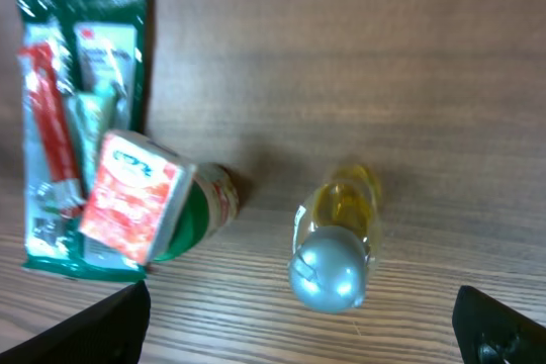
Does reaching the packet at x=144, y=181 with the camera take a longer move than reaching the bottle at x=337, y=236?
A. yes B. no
A. yes
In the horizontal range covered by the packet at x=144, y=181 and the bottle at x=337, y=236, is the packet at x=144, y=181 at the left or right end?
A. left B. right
A. left
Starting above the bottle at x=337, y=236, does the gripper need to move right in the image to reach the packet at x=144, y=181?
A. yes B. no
B. no
